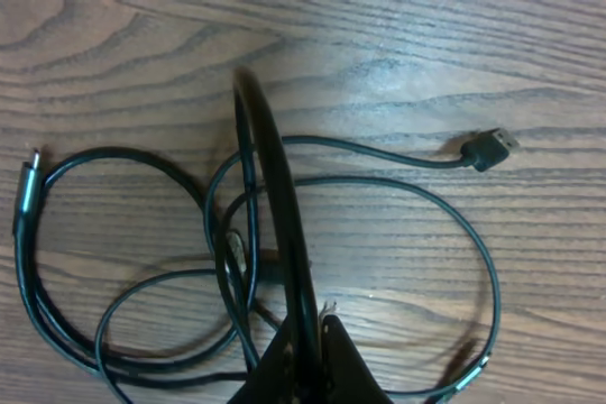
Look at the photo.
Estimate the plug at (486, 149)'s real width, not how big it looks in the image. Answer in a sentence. The estimated width of the plug at (486, 149) is 0.024 meters.
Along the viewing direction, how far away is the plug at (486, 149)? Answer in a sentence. The camera is separated from the plug at (486, 149) by 0.178 meters.
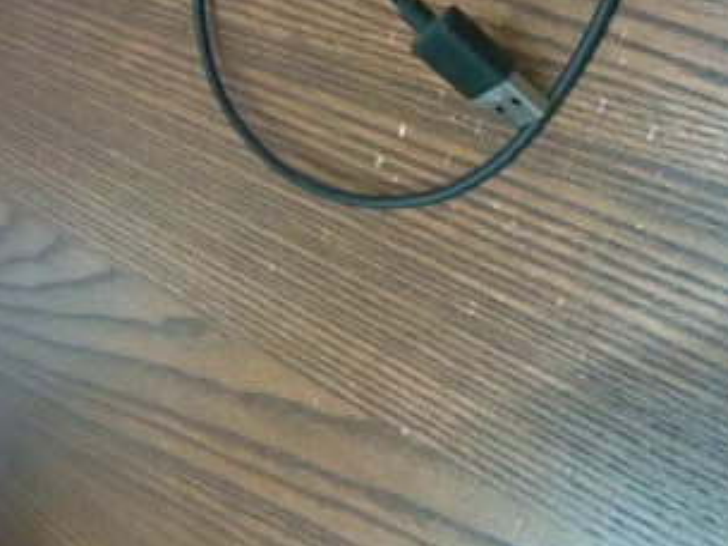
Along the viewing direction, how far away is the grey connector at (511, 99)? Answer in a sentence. The camera is separated from the grey connector at (511, 99) by 0.170 meters.
